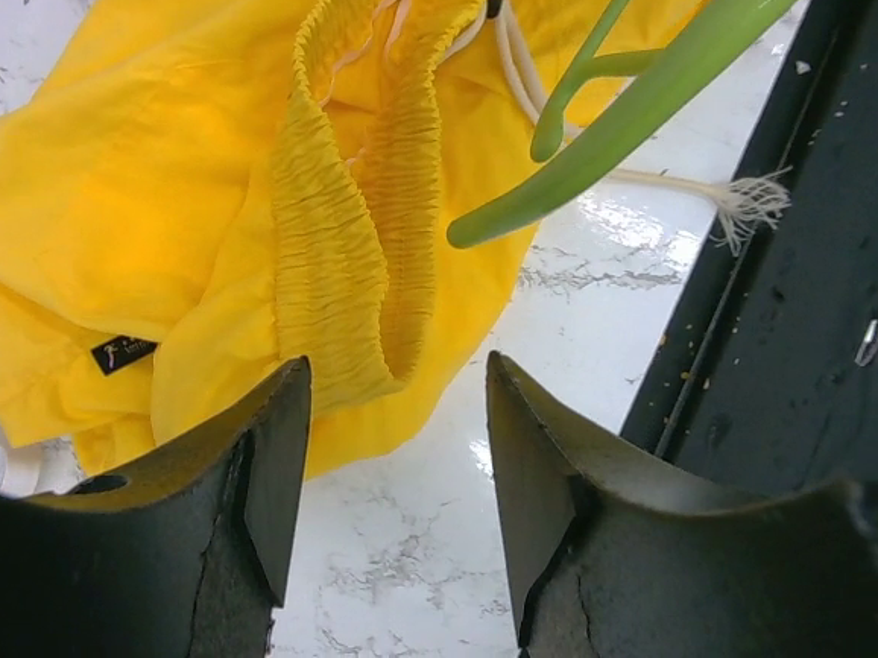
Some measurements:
Question: Is it false that the large bright yellow fabric shorts at column 230, row 186 sits left of the photo's centre?
Answer: no

Question: Would turning the camera right reduce the error in centring the large bright yellow fabric shorts at column 230, row 186?
Answer: no

